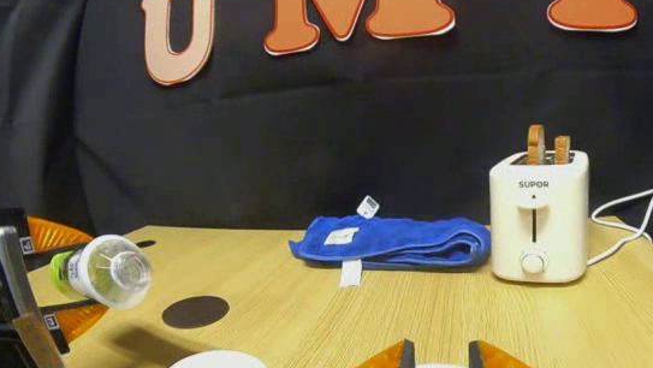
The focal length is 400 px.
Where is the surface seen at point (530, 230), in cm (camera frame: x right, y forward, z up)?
(23.4, 39.8, -6.4)

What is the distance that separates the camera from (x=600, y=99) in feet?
1.602

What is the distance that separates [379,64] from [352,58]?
5.3 cm

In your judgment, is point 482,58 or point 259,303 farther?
point 482,58

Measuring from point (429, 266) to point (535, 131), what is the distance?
0.265 meters

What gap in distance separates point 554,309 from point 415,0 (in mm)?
582

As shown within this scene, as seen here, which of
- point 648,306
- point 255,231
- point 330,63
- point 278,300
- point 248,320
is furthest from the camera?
point 255,231

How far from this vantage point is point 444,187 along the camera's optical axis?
2.177ft

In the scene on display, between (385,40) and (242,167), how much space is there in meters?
0.423

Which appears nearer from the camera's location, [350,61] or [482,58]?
[482,58]

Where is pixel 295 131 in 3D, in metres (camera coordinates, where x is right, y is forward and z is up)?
(-0.065, 0.760, 0.116)

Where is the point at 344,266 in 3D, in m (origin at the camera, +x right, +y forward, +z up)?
(0.024, 0.586, -0.144)

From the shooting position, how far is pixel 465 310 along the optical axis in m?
0.393

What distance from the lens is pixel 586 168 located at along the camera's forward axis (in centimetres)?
36.3

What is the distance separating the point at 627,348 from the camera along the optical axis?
9.27 inches

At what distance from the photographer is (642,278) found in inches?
13.31

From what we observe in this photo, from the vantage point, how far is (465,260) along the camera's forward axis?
491mm

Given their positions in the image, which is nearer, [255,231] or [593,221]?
[593,221]

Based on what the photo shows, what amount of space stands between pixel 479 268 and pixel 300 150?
431 mm

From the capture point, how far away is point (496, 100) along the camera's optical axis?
0.576 metres

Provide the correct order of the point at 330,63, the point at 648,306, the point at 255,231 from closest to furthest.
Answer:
the point at 648,306
the point at 330,63
the point at 255,231

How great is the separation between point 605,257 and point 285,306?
447 mm

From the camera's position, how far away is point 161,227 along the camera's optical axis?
0.993 metres
